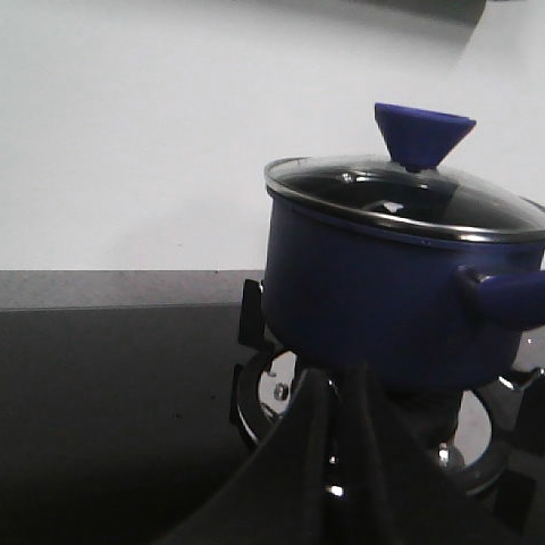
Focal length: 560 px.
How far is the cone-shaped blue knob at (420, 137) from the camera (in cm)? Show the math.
Actual span ≈ 3.6 cm
Edge pixels: (415, 171), (425, 110)
Apparent span = √((425 - 415)² + (171 - 110)²) = 62 px
Distance = focal length · actual span / apparent span = 560 · 3.6 / 62 = 32.5 cm
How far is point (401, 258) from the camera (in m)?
0.266
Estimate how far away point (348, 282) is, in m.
0.279
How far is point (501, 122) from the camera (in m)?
0.646
